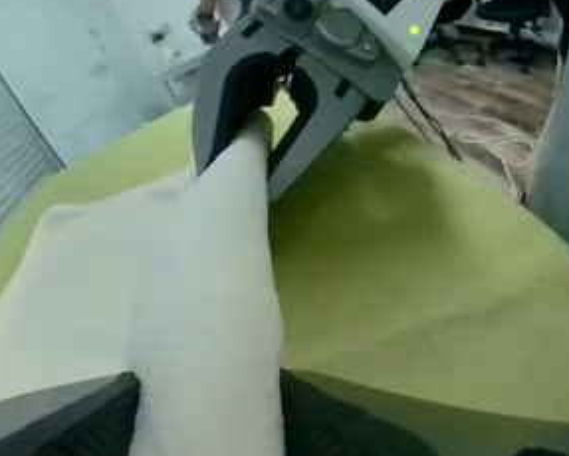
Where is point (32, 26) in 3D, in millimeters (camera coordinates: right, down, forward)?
(-812, -719, 664)

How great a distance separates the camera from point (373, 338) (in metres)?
0.13

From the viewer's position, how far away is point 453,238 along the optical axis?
15.9 cm

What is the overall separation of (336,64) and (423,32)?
0.05m

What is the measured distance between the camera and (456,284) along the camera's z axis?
5.50 inches

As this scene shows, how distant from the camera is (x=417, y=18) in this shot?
0.14 m

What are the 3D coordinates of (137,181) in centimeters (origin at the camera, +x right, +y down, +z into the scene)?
(-18.0, -5.9, 33.8)

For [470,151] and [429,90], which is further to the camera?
[429,90]

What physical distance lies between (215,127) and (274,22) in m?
0.08

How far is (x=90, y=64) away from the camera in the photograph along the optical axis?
1079 millimetres

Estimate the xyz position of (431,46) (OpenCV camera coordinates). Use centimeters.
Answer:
(147.2, -166.7, 260.6)

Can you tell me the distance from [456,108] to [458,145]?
452mm

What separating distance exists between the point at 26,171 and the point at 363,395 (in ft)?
2.61

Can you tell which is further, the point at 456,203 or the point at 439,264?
the point at 456,203

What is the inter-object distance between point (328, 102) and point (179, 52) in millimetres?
2271

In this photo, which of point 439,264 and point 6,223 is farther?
point 6,223

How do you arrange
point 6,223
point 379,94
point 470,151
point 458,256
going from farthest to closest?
point 470,151
point 6,223
point 379,94
point 458,256

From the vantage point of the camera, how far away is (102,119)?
1.03m

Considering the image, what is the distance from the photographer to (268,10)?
0.525 feet

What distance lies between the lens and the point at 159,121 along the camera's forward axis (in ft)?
1.79

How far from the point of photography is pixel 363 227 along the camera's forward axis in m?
0.18

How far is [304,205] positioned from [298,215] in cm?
1.0

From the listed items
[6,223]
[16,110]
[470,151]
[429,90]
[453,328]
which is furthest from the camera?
[429,90]
